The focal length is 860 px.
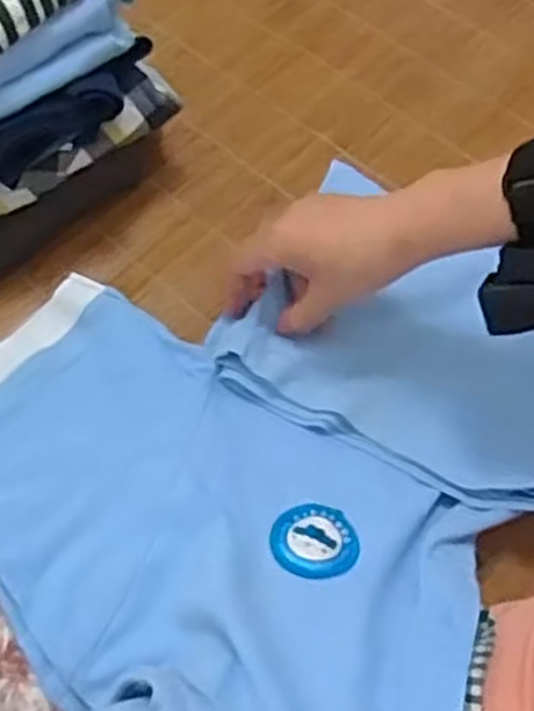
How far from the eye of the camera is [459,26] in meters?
0.720

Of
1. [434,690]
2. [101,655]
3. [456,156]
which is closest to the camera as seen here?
[434,690]

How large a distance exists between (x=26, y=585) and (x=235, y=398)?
0.167 meters

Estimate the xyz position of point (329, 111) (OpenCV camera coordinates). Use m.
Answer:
(0.046, -0.188, 0.666)

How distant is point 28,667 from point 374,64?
511 millimetres

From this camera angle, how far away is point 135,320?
1.795ft

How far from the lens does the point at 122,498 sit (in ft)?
1.607

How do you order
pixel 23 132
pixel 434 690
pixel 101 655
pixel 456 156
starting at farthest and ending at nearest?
pixel 456 156 → pixel 23 132 → pixel 101 655 → pixel 434 690

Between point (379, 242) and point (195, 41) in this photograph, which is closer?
point (379, 242)

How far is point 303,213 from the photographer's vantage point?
50.4 centimetres

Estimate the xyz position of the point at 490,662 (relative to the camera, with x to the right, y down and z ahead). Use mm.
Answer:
(99, 138, 406)

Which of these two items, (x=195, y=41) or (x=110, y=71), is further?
(x=195, y=41)

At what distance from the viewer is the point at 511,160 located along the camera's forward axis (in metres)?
0.443

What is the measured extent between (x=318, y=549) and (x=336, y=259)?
0.527 ft

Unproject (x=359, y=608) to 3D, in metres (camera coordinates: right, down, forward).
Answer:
(0.046, 0.129, 0.452)

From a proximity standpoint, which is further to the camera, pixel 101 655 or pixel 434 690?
pixel 101 655

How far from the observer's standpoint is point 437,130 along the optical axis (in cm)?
66.7

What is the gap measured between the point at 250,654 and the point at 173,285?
268 millimetres

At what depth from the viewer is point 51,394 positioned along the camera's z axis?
0.516 metres

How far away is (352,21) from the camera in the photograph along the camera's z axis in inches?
27.99

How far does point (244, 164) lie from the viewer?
25.35 inches

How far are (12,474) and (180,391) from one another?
0.114 meters

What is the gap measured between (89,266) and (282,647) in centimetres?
29.8
